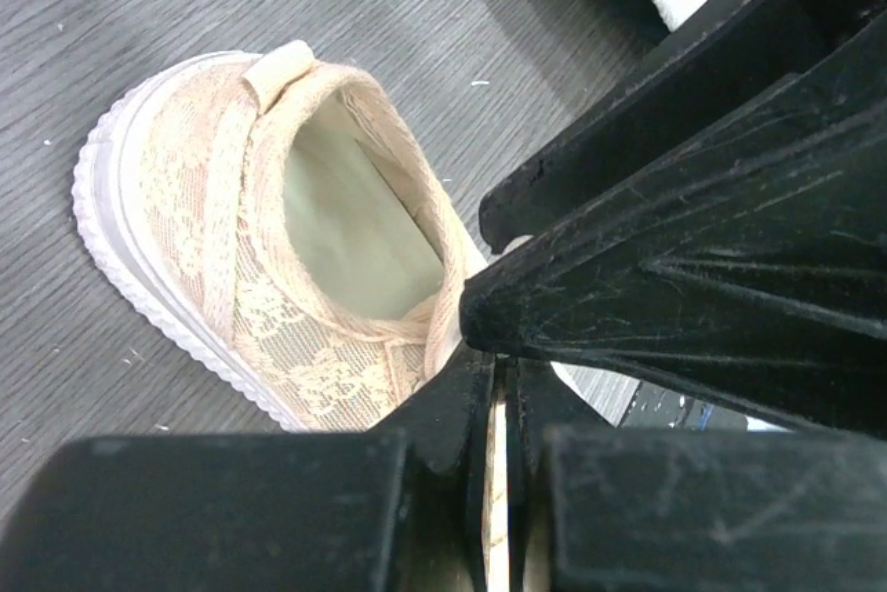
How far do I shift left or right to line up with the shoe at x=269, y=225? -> 4.7 centimetres to the left
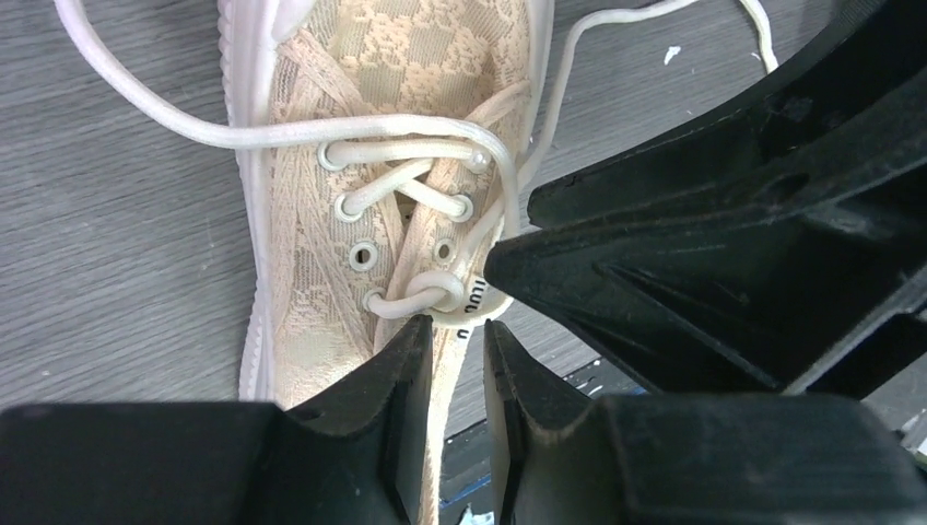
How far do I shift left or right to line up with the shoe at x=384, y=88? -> 2.0 centimetres to the left
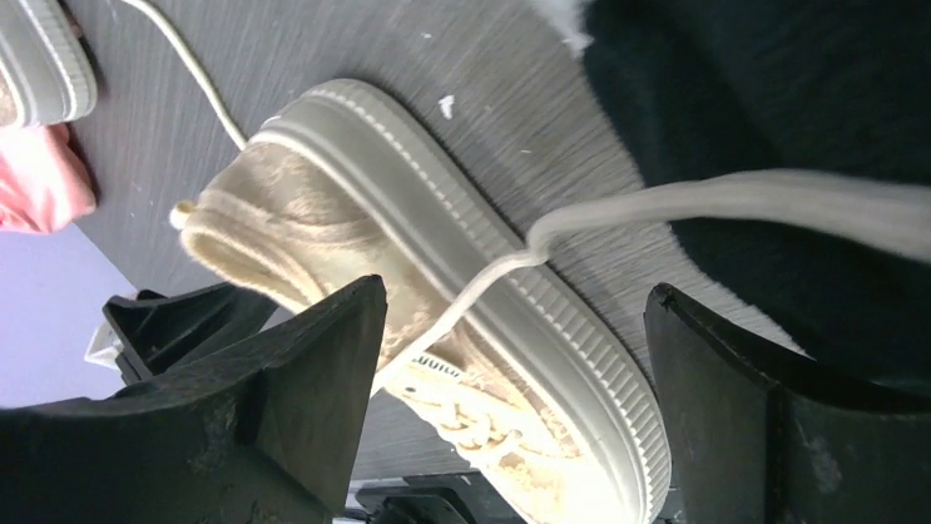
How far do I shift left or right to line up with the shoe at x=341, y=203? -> 6.3 centimetres to the left
